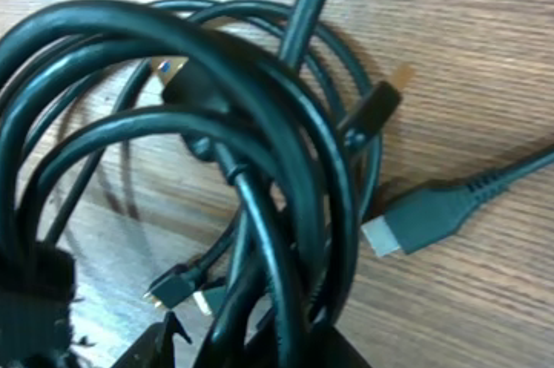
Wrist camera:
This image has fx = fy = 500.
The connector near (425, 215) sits 17.9 centimetres from the camera.
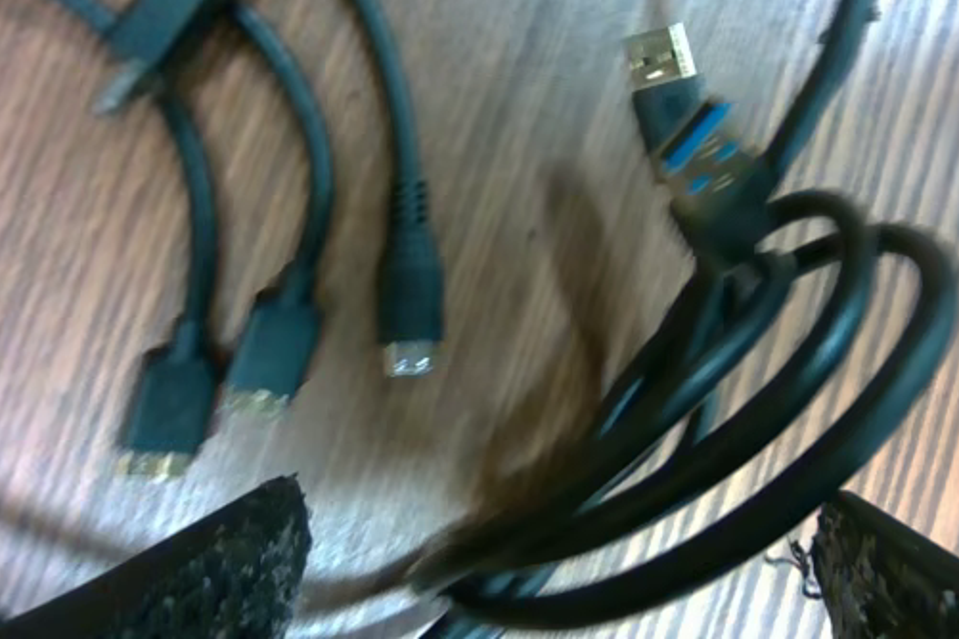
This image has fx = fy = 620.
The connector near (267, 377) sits 13.4 centimetres from the camera.
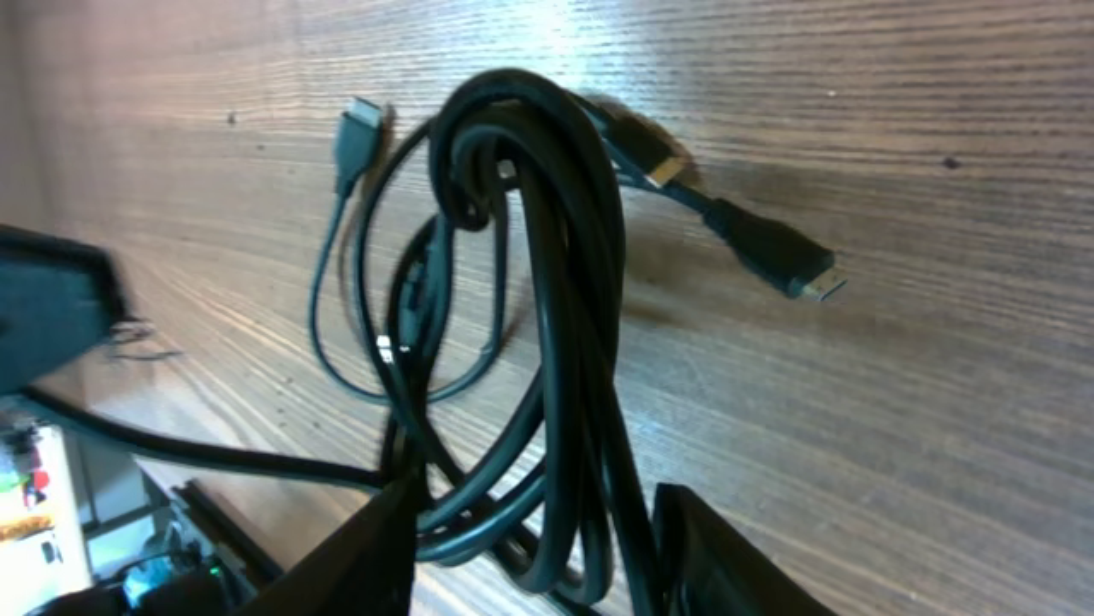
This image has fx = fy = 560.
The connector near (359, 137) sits 27.7 centimetres from the camera.
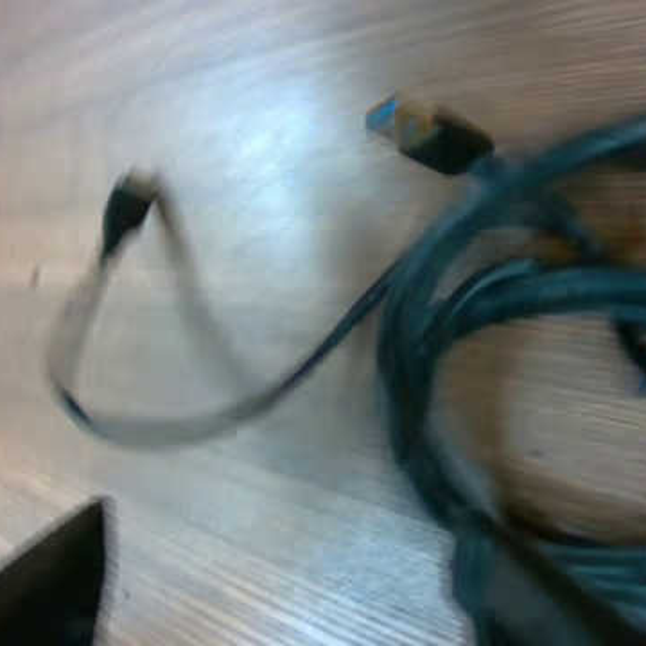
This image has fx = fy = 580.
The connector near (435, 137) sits 20.2 centimetres from the camera.
